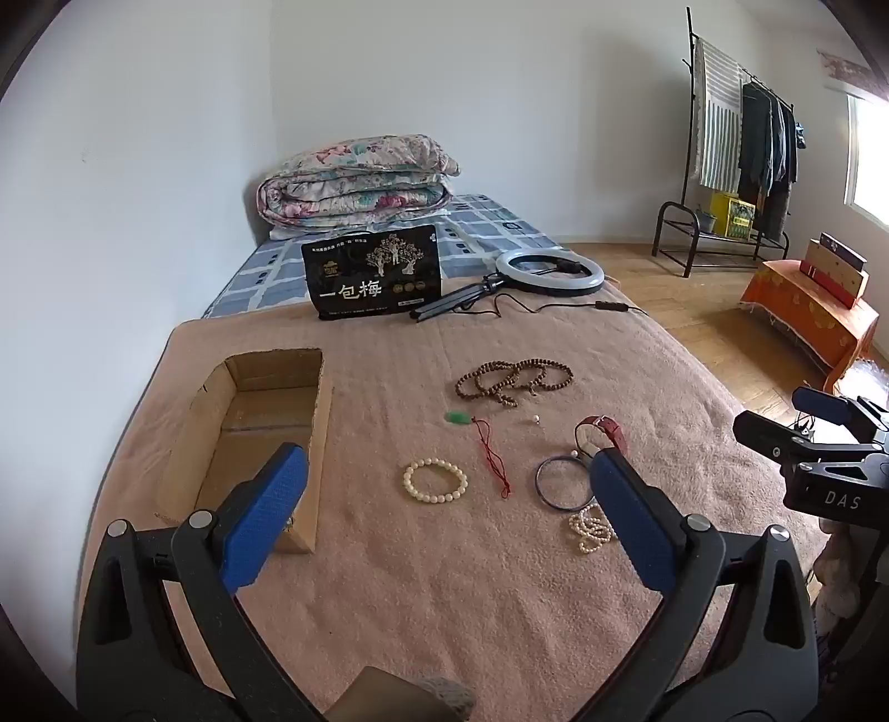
In this wrist photo, which way must the box at (x=260, y=399) be shifted sideways to sit at the horizontal centre?
=> right
To head to the black snack bag at (x=362, y=274), should the box at (x=260, y=399) move down or up in the image?
=> up
